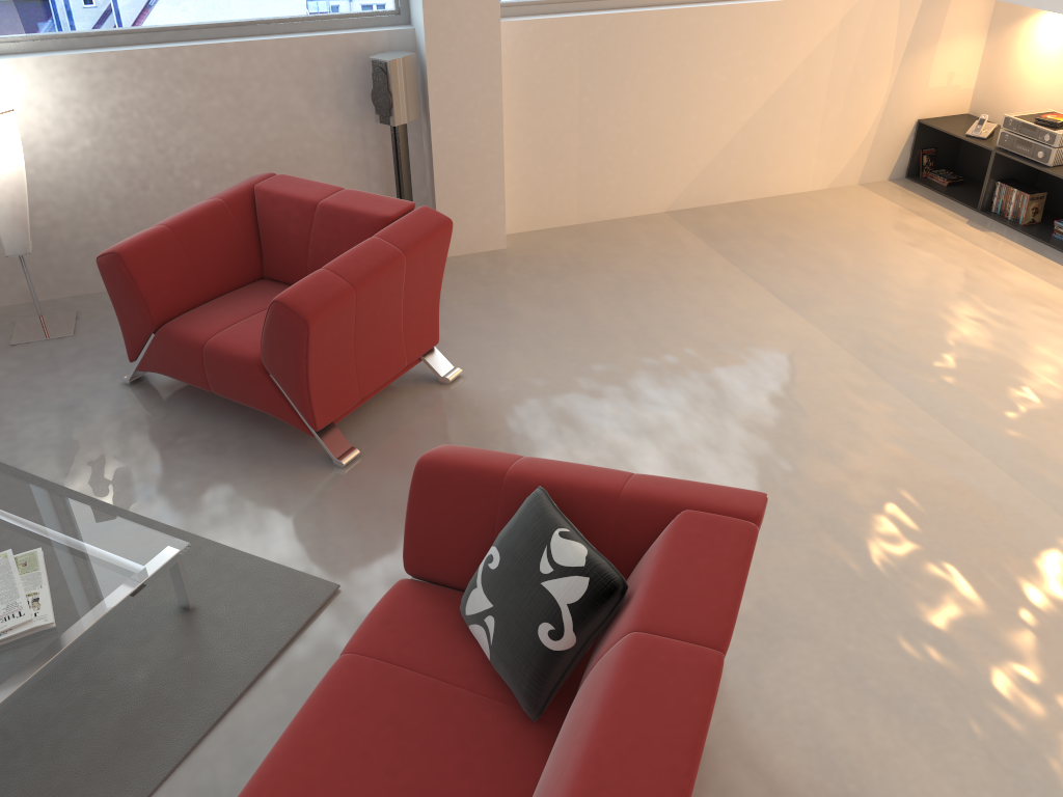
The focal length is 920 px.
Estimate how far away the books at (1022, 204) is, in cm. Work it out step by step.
Edge pixels: (1027, 192), (1021, 224)
Actual size ~ 19.8 cm
Size in pixels = sqrt((1027 - 1021)**2 + (224 - 192)**2) = 33 px
Distance = focal length * actual size / size in pixels = 920 * 19.8 / 33 = 552.0 cm
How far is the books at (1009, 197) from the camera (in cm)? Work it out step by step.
Edge pixels: (1015, 182), (1006, 217)
Actual size ~ 22.6 cm
Size in pixels = sqrt((1015 - 1006)**2 + (217 - 182)**2) = 36 px
Distance = focal length * actual size / size in pixels = 920 * 22.6 / 36 = 577.6 cm
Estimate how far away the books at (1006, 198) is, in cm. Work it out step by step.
Edge pixels: (1012, 178), (1000, 215)
Actual size ~ 23.6 cm
Size in pixels = sqrt((1012 - 1000)**2 + (215 - 178)**2) = 39 px
Distance = focal length * actual size / size in pixels = 920 * 23.6 / 39 = 556.7 cm
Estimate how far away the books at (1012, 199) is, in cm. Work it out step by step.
Edge pixels: (1017, 185), (1007, 218)
Actual size ~ 20.9 cm
Size in pixels = sqrt((1017 - 1007)**2 + (218 - 185)**2) = 34 px
Distance = focal length * actual size / size in pixels = 920 * 20.9 / 34 = 565.5 cm
